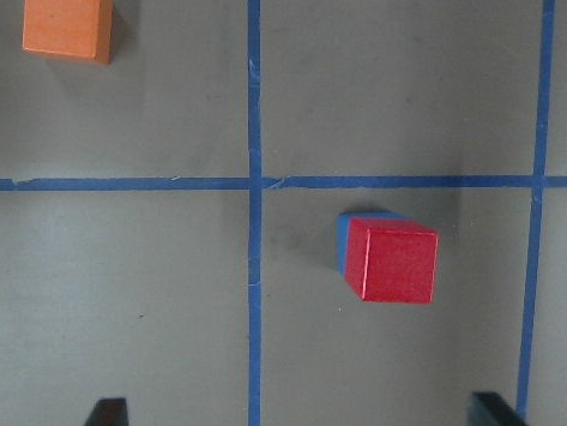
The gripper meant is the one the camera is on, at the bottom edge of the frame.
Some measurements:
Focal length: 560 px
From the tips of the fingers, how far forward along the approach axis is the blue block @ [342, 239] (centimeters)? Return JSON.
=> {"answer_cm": 27.9}
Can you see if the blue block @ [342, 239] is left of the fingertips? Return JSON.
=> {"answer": false}
